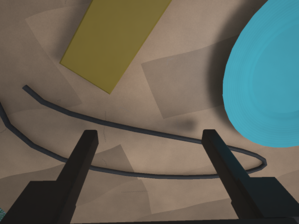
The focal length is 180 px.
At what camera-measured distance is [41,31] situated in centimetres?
13.5

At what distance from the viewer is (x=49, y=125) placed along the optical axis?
0.167m

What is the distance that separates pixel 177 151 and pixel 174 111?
0.152 ft

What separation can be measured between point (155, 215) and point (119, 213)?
4.3 centimetres

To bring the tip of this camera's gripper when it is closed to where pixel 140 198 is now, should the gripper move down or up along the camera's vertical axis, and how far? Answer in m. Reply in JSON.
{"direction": "down", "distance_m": 0.081}

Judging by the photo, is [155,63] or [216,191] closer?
[155,63]

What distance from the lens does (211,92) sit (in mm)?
163

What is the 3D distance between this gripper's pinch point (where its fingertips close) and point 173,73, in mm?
58

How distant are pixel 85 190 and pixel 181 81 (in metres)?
0.157

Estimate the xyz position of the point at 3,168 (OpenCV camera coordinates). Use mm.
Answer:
(-148, 57, 183)

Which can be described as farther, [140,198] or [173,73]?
[140,198]

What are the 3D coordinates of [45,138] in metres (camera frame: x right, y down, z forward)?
(-0.099, 0.026, 0.172)

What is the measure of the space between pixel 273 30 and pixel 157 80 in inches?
3.75

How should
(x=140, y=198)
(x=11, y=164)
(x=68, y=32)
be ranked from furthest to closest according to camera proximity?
(x=140, y=198) > (x=11, y=164) > (x=68, y=32)

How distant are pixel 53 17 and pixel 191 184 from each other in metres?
0.207

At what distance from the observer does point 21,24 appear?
0.435 ft

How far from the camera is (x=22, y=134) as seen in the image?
0.166m

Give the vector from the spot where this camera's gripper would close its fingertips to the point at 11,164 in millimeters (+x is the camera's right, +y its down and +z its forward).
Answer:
(-140, 31, 22)

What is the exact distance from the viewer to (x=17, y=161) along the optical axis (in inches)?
7.13

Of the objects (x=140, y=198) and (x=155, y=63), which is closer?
(x=155, y=63)

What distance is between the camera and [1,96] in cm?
15.3

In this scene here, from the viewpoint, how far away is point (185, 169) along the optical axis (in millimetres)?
198

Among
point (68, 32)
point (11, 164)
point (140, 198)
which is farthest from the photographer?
point (140, 198)

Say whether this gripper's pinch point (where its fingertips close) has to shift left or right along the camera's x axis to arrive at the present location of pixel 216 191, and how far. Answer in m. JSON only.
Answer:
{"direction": "right", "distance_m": 0.079}

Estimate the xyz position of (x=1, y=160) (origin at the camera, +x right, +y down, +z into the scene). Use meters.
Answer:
(-0.146, 0.048, 0.180)

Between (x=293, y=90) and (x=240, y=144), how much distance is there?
0.224 feet

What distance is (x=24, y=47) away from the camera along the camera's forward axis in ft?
0.456
